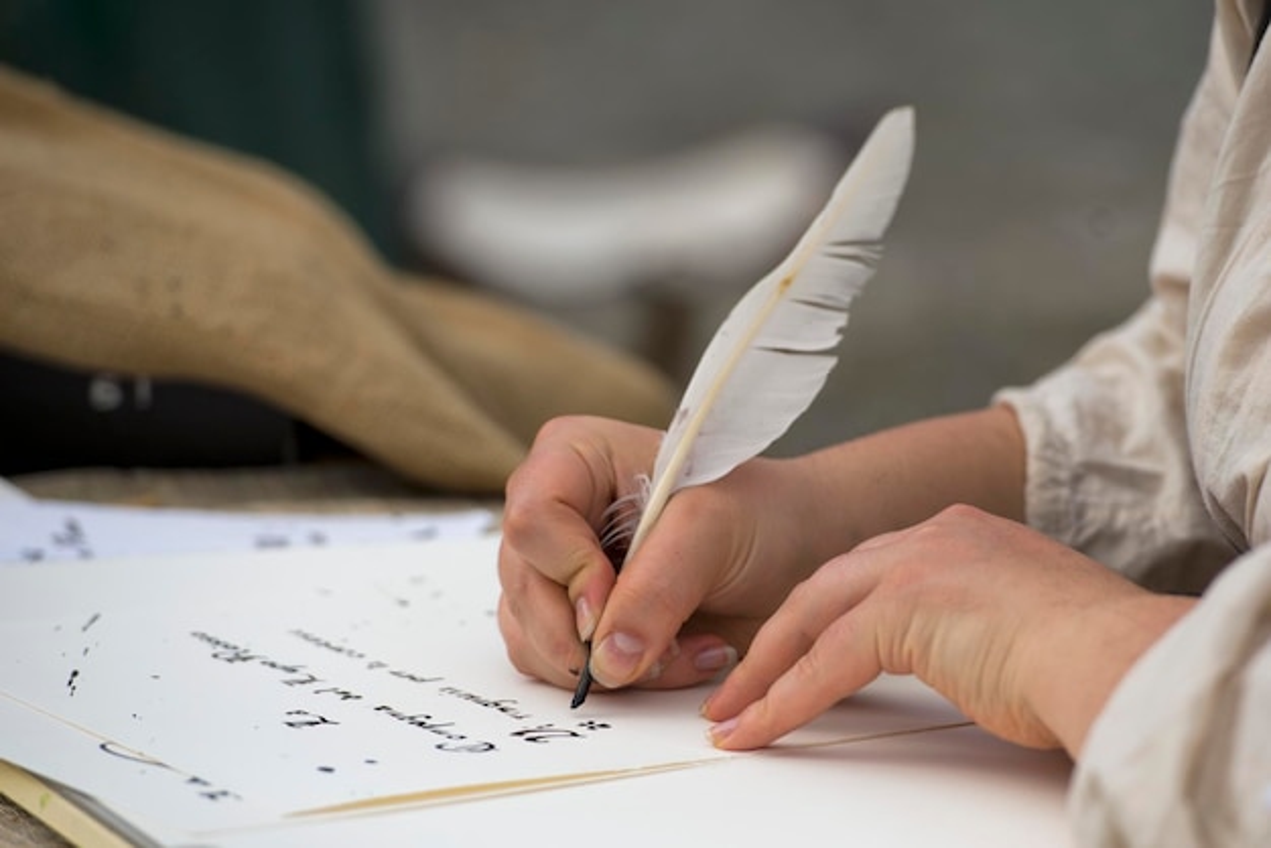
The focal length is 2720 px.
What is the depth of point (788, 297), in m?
0.798
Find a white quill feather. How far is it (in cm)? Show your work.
Pixel: (778, 339)
Opposite edges: (571, 704), (912, 112)
Size in the image = sqrt((912 - 571)^2 + (704 - 112)^2) = 683 px
Real size ≈ 20.0 cm
Depth = focal length * real size / size in the image = 2720 * 20.0 / 683 = 79.6 cm
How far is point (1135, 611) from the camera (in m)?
0.658
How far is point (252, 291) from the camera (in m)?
1.150
